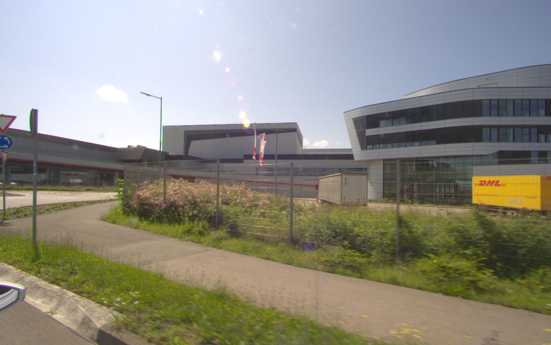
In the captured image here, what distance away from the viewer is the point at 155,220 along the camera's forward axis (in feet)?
32.5

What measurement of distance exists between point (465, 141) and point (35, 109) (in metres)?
55.0

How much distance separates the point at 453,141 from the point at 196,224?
5149 cm

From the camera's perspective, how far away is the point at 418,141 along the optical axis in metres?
51.4

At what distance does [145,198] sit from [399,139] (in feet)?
170

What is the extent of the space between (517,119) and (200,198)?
55.8 metres

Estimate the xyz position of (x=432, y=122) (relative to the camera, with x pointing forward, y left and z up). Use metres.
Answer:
(49.74, -27.48, 8.35)

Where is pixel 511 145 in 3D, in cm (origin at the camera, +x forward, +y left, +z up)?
(4540, -3789, 413)

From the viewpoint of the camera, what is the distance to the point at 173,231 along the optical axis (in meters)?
8.06

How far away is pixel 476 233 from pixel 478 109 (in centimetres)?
5156

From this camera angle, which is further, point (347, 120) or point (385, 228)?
point (347, 120)

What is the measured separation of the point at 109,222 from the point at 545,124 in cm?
6110

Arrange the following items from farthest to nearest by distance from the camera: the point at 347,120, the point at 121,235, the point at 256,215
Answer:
the point at 347,120 > the point at 256,215 > the point at 121,235

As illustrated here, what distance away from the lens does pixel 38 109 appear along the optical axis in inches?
246

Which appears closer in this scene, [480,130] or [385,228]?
[385,228]

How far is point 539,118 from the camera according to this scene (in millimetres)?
45296

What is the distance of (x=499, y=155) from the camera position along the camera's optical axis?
1807 inches

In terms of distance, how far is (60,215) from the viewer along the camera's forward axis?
11.5 metres

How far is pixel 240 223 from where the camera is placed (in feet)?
27.1

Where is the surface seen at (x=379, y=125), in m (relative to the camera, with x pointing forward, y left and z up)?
(55.98, -20.52, 8.87)

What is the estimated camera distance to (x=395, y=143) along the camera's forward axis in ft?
176

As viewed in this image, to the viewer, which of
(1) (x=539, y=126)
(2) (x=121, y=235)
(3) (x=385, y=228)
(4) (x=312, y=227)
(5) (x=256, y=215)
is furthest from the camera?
(1) (x=539, y=126)

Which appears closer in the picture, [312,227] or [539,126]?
[312,227]
